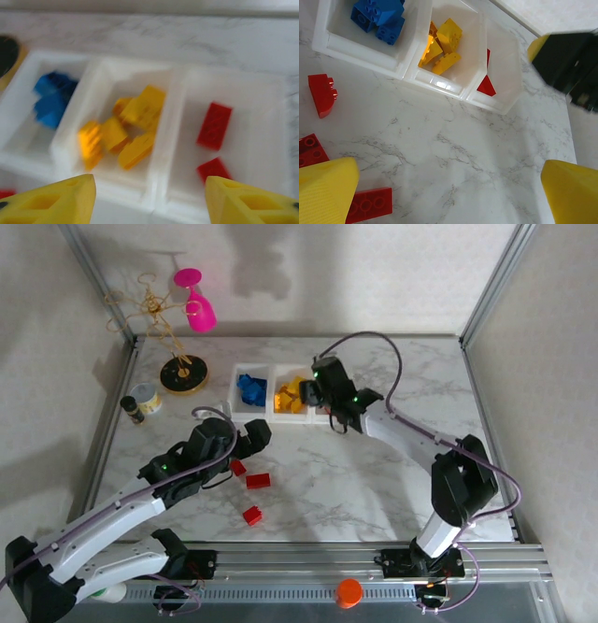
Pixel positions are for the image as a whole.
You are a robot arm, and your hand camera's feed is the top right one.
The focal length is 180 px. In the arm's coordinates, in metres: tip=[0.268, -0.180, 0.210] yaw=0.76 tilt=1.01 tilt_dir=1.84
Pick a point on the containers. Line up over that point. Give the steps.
Containers: at (411, 77)
Going straight down, the gripper lands at: (363, 169)
Gap right in the picture: about 0.042 m
Gap up in the picture: about 0.140 m
Picture right, in the arm's axes = (cos(yaw), sin(yaw)) = (cos(0.76), sin(0.76)) = (0.725, 0.689)
Picture up, in the arm's axes = (-sin(yaw), cos(yaw)) = (-0.689, 0.725)
Move = gap right * picture right + gap up * picture up = 0.042 * (0.725, 0.689) + 0.140 * (-0.689, 0.725) = (-0.066, 0.130) m
Goal = tip + move = (0.268, -0.180) + (-0.066, 0.130) = (0.202, -0.050) m
Distance to move = sqrt((-0.066)^2 + 0.130^2) = 0.146 m
Lined up before the move (within 0.02 m)? 0.146 >= 0.02, so no
